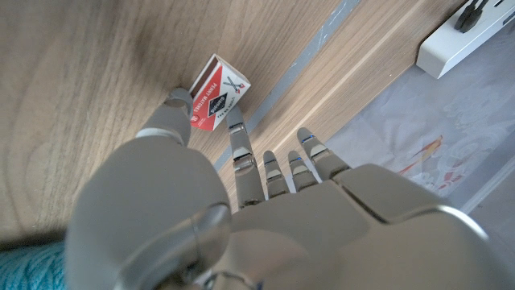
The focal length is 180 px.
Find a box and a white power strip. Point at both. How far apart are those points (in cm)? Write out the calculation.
Box: pixel (220, 85), depth ≈ 13.5 cm
White power strip: pixel (449, 44), depth ≈ 25.3 cm
Gap across the image ≈ 31.5 cm
Depth gap = 25.3 − 13.5 = 11.8 cm
Distance = √(gap across the image² + depth gap²) = √(31.5² + 11.8²) = 33.6 cm
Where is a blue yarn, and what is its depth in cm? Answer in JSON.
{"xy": [40, 274], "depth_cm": 15.0}
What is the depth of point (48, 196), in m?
0.147
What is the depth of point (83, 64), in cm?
9.6
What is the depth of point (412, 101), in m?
0.334
